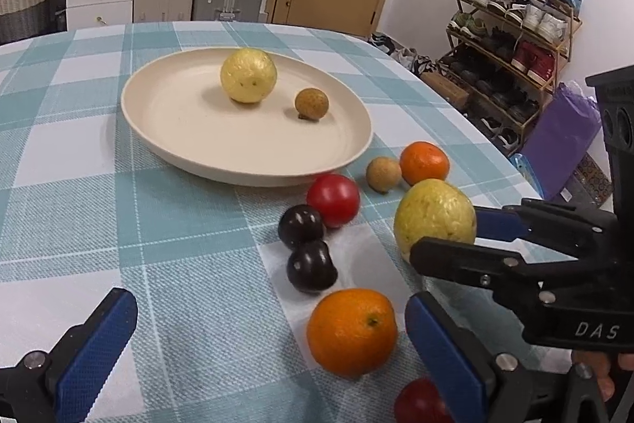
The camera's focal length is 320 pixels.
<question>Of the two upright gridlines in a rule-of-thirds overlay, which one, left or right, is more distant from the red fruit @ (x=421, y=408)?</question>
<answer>left</answer>
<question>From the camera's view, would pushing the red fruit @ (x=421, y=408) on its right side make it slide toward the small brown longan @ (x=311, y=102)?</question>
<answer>yes</answer>
